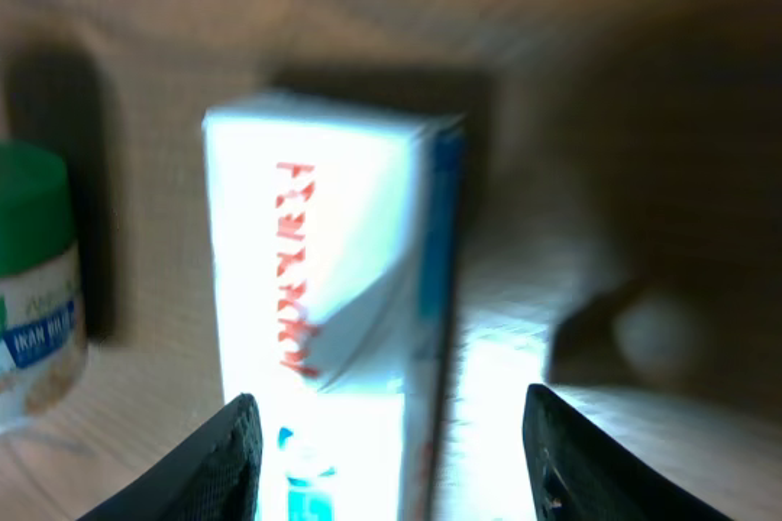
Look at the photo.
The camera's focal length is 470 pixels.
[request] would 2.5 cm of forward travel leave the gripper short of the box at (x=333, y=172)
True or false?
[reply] False
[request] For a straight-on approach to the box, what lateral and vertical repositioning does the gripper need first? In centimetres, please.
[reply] left 0.9, then up 5.0
